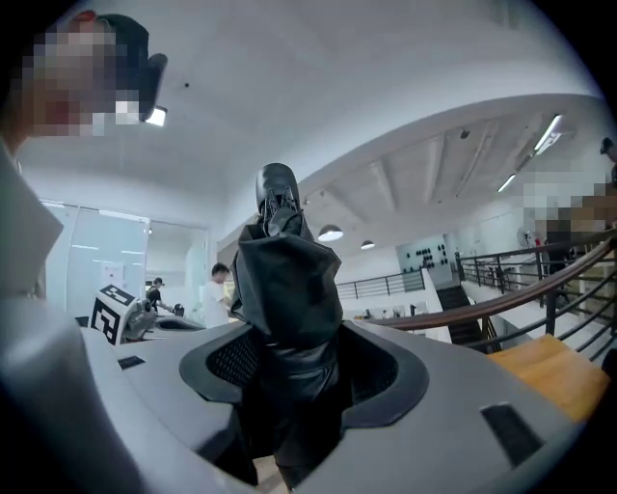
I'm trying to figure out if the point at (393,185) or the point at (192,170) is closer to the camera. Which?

the point at (192,170)

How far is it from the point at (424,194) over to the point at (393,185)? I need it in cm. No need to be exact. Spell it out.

one hundred sixty-nine centimetres

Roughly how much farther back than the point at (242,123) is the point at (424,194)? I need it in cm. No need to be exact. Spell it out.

two hundred sixty-seven centimetres

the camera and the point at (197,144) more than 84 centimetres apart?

yes

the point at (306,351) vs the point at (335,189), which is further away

the point at (335,189)

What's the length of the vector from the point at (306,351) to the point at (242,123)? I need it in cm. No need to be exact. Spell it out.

two hundred sixty-seven centimetres

